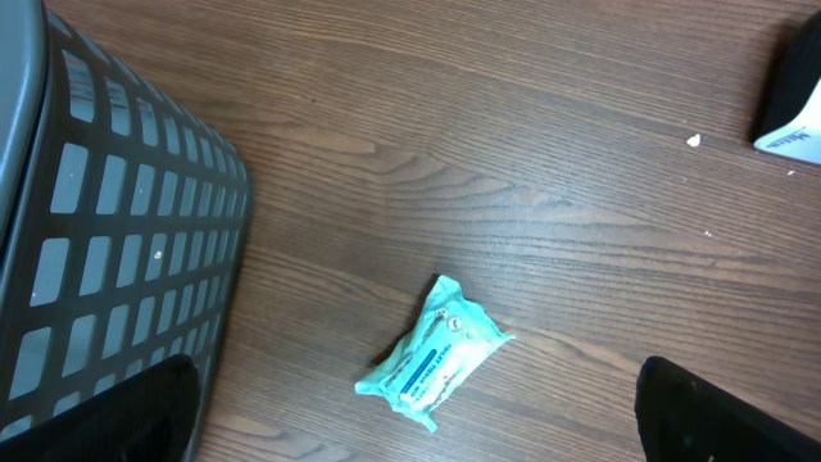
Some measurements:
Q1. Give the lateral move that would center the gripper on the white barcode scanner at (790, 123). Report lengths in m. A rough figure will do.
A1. Right: 0.30 meters

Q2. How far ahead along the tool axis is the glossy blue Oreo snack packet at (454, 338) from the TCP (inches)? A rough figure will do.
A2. 8 inches

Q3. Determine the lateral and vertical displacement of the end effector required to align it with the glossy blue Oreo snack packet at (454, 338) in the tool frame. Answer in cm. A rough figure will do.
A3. Right: 4 centimeters; down: 16 centimeters

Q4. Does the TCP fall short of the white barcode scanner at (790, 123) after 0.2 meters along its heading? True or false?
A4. True

